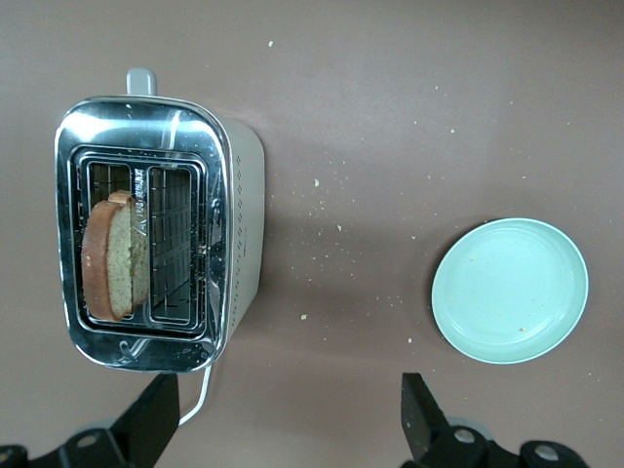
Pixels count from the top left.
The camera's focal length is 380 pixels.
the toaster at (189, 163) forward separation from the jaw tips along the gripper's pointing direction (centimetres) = 15.4
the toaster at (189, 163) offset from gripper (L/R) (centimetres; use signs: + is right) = -9.3
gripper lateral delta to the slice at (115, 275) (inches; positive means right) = -5.8
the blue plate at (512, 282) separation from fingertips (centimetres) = 43.4
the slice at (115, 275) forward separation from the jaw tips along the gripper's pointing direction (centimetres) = 13.4
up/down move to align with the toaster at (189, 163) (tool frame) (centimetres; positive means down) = -11.0
